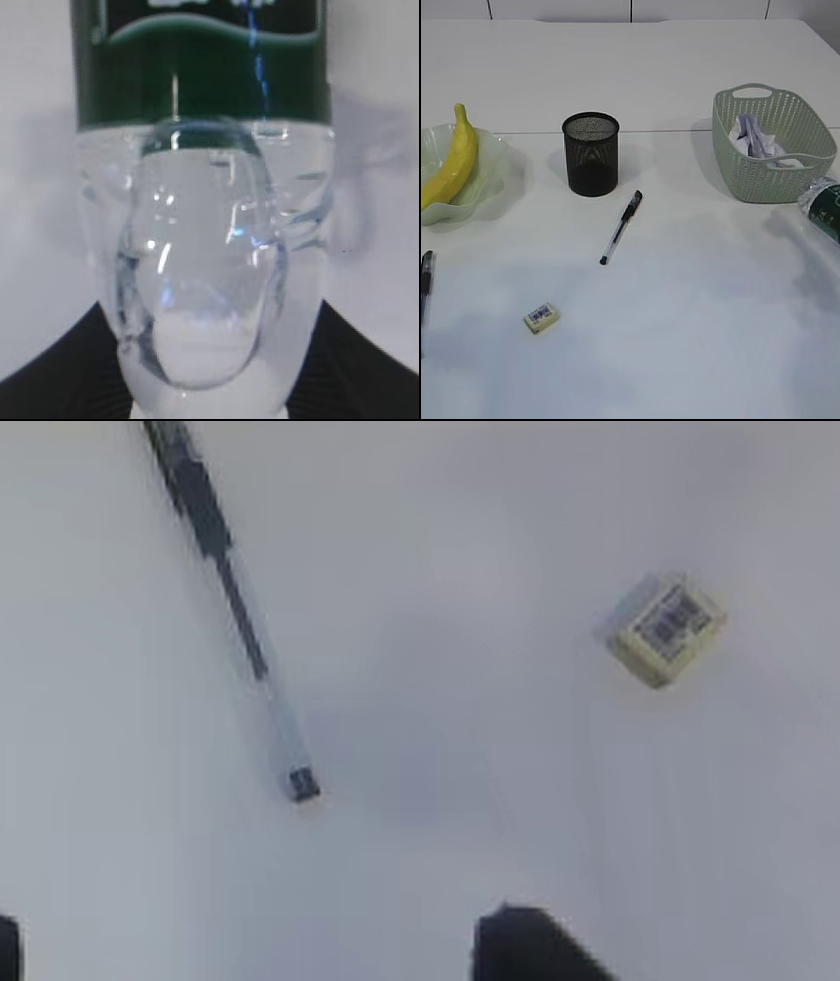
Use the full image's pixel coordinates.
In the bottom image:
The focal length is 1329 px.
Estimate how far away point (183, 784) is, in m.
0.403
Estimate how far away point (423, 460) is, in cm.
44.4
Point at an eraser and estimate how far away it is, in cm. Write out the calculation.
Location: (665, 625)
Opposite edges: (632, 668), (697, 593)
Size in the image = √((697 − 632)² + (668 − 593)²) = 99 px
True size ≈ 3.4 cm
Depth = focal length × true size ÷ size in the image = 1329 × 3.4 ÷ 99 = 45.6 cm
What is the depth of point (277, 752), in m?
0.409
